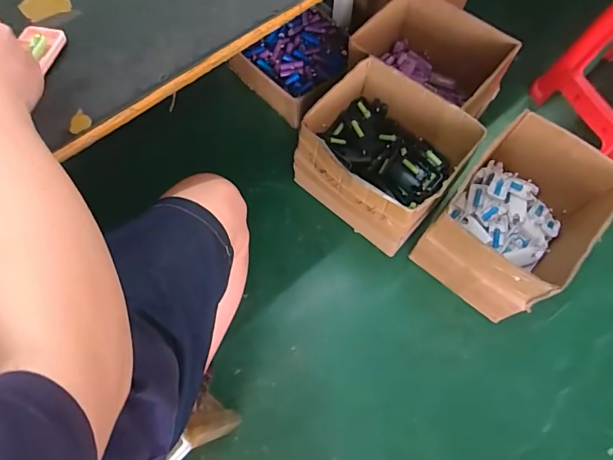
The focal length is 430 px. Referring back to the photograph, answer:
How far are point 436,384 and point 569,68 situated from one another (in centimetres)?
88.2

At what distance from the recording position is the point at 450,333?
1.01 metres

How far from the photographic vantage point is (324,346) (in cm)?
101.6

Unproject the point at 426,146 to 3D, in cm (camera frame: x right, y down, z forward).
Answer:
(30.4, -21.4, 108.0)

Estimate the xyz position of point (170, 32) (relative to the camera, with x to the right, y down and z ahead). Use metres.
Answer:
(-0.146, -0.211, 0.449)

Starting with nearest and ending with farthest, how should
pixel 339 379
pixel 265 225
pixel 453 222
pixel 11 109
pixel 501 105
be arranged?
1. pixel 11 109
2. pixel 453 222
3. pixel 339 379
4. pixel 265 225
5. pixel 501 105

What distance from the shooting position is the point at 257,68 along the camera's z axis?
3.812 ft

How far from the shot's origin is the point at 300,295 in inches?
41.67

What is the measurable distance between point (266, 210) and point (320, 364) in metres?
0.41

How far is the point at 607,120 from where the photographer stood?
1095 millimetres

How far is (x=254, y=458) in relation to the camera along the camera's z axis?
0.89 metres

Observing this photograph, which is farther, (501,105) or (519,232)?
(501,105)

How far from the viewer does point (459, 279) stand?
3.243 ft

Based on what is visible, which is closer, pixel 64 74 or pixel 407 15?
pixel 64 74

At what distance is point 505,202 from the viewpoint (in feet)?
3.50

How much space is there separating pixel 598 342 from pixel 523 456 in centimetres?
33.0

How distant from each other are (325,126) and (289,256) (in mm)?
343

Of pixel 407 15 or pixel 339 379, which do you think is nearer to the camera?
pixel 339 379

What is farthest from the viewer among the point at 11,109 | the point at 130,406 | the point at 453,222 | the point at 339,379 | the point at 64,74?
the point at 339,379

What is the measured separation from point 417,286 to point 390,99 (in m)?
0.47

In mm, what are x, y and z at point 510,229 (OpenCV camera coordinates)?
(501, -2, 1051)

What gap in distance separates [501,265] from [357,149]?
43.9cm

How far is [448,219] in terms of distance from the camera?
868 millimetres
